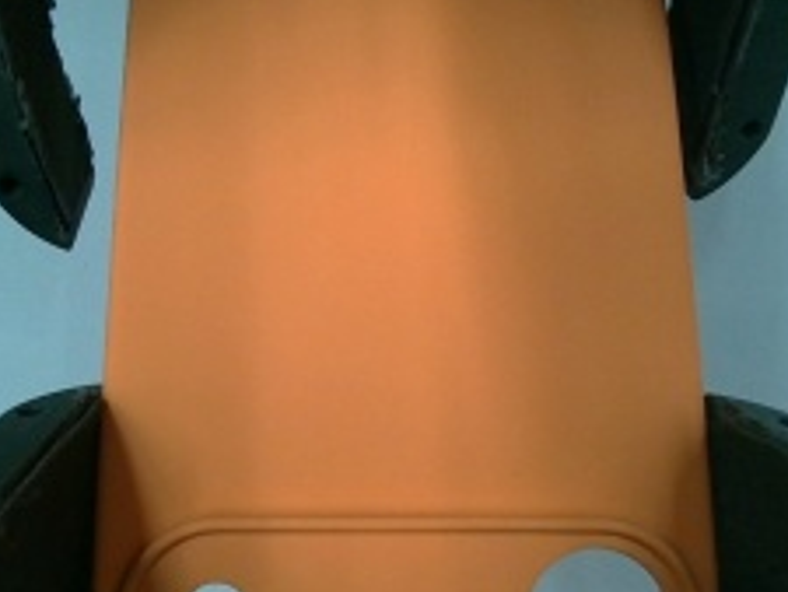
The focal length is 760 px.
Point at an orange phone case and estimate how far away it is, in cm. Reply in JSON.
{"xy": [408, 397], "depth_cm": 8.3}
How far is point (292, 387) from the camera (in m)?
0.084
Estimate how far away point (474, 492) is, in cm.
8.1
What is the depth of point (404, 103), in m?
0.091
